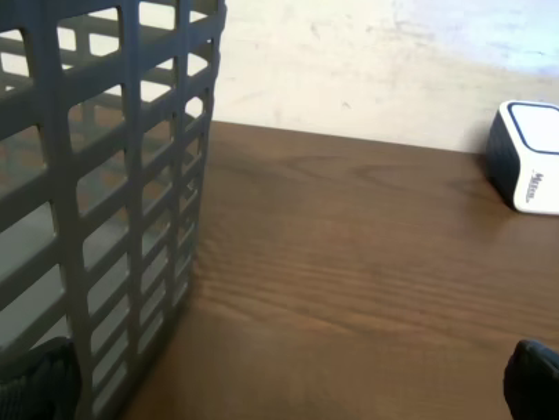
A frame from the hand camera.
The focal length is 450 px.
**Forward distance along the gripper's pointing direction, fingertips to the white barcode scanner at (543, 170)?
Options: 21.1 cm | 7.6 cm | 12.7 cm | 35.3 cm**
35.3 cm

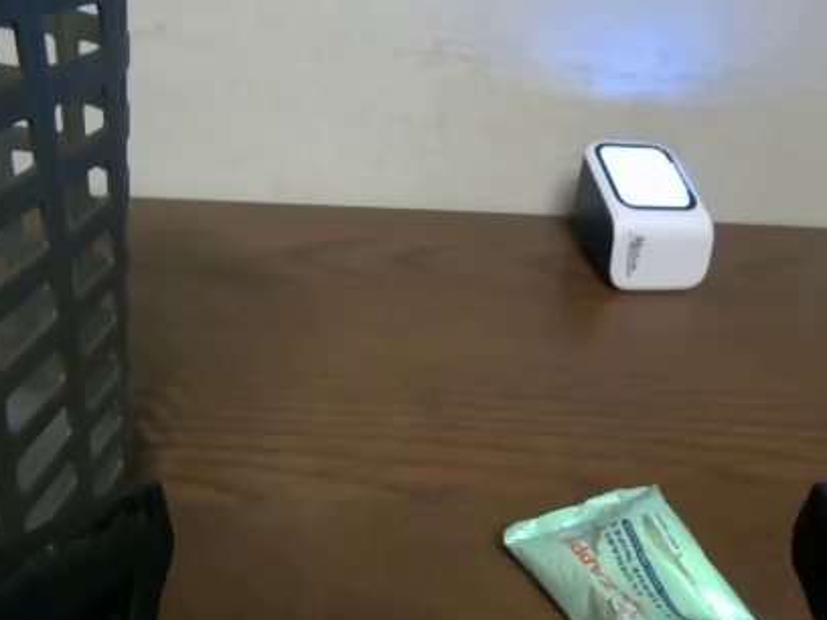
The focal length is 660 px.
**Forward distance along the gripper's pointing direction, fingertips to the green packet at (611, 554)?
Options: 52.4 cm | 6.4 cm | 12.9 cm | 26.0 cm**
12.9 cm

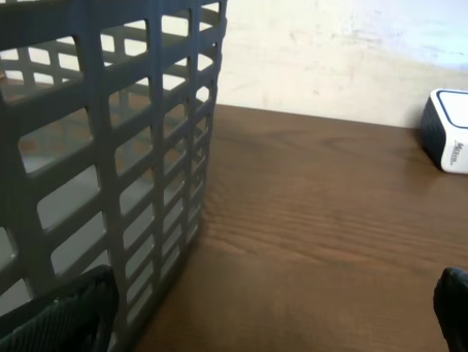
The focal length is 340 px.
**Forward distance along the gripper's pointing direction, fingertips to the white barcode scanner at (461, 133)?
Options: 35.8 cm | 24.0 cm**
35.8 cm

